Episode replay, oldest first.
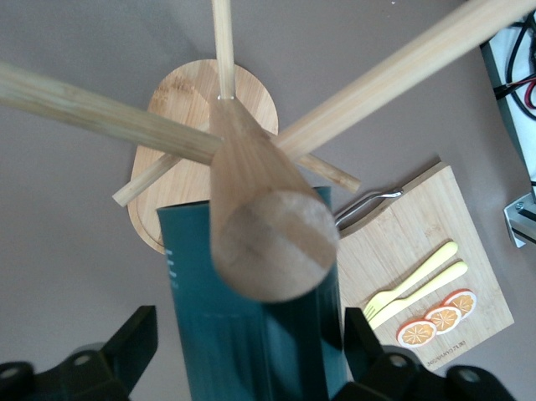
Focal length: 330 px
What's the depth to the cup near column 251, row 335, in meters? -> 0.103 metres
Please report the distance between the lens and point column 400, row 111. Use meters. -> 0.359 metres
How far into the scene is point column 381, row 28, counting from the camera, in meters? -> 0.322 metres
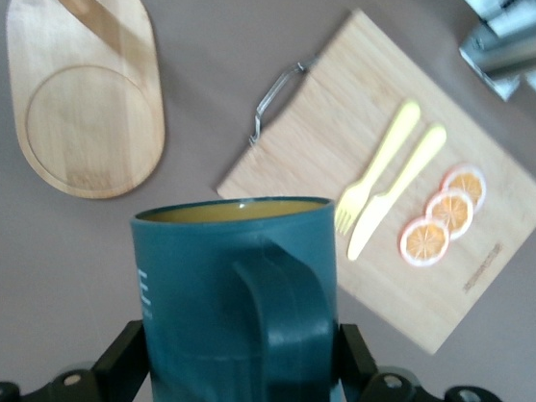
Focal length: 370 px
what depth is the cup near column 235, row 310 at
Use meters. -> 0.111 metres
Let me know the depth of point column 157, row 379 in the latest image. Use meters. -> 0.126 metres
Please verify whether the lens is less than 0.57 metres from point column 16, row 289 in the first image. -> Yes
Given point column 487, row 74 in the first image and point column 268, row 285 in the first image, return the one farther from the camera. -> Point column 487, row 74 in the first image
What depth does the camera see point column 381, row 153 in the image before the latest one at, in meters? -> 0.375 metres
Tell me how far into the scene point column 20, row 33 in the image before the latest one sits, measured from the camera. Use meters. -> 0.273 metres
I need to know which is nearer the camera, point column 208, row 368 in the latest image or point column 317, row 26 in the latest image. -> Point column 208, row 368 in the latest image
